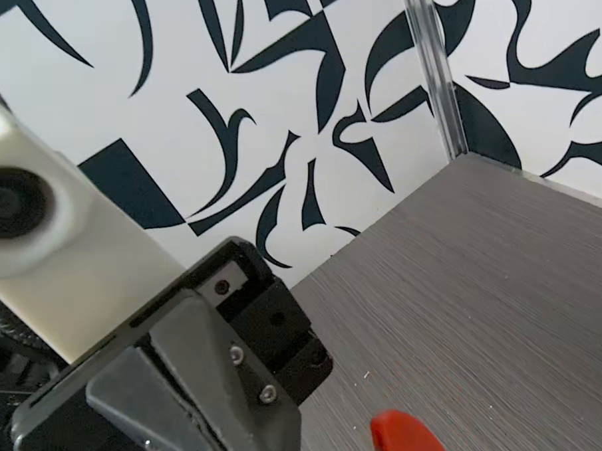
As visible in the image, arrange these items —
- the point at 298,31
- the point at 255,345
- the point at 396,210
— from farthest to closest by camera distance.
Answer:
1. the point at 396,210
2. the point at 298,31
3. the point at 255,345

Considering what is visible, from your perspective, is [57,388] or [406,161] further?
[406,161]

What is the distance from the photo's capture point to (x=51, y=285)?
0.157 metres

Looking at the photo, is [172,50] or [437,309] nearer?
[437,309]

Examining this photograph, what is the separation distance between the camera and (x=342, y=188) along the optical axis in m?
0.807

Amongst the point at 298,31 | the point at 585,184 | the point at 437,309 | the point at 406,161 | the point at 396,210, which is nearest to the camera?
the point at 437,309

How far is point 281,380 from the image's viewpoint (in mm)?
187

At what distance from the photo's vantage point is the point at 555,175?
2.108ft

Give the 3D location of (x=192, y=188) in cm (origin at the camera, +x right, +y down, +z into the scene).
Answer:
(-15.2, -4.5, 71.6)

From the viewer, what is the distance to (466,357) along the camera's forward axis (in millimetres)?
476

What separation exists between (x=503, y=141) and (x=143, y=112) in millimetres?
539

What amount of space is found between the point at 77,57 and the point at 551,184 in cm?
64.8

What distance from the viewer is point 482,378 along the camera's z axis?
1.464ft

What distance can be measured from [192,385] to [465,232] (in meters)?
0.570

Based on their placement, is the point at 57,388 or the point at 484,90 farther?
the point at 484,90

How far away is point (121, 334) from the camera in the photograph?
6.68 inches

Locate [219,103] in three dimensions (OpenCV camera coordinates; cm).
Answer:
(-10.6, -15.4, 69.3)

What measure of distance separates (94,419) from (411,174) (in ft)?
2.501

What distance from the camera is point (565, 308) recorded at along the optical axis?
18.04 inches

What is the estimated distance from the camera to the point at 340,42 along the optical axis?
2.386 ft

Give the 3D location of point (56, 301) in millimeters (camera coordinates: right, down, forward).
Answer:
(-77, 25, 160)

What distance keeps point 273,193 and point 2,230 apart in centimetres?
63.0

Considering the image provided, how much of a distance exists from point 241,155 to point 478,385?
0.470m
